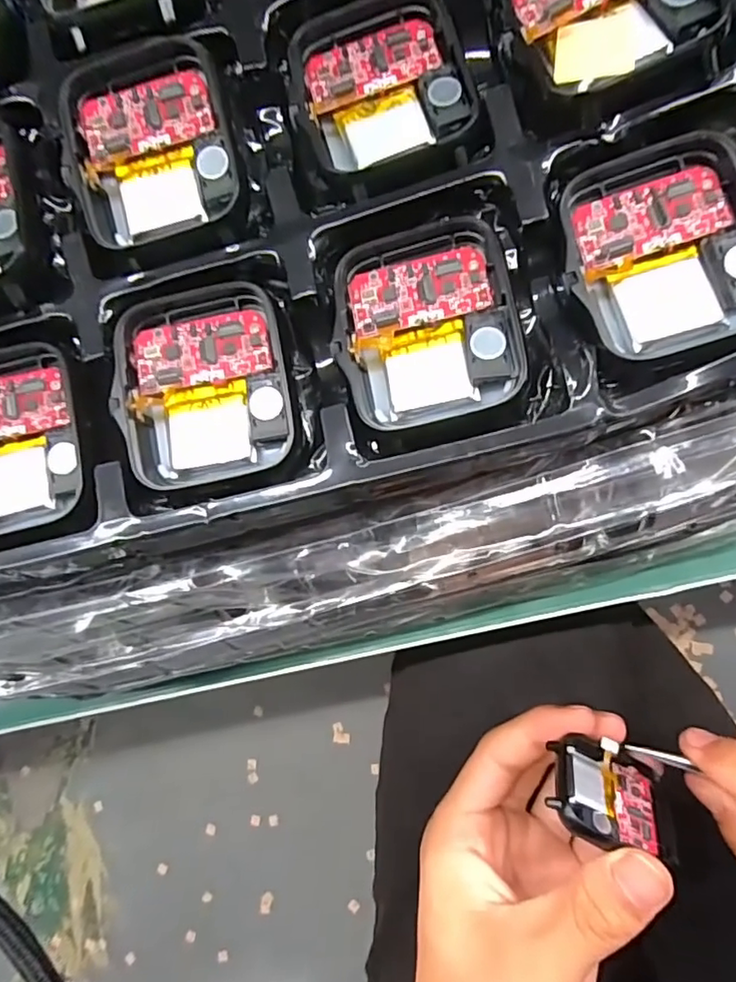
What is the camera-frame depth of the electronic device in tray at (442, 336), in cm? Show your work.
Edge pixels: (401, 233), (450, 418)
True size parallel to the image plane ~ 4.1 cm
Size in pixels = sqrt((450 - 401)**2 + (418 - 233)**2) = 191 px
Focal length ~ 570 px
Distance = focal length * true size / size in pixels = 570 * 4.1 / 191 = 12.2 cm
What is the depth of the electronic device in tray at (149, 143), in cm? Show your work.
Edge pixels: (124, 49), (171, 241)
True size parallel to the image plane ~ 4.5 cm
Size in pixels = sqrt((171 - 124)**2 + (241 - 49)**2) = 198 px
Distance = focal length * true size / size in pixels = 570 * 4.5 / 198 = 13.0 cm
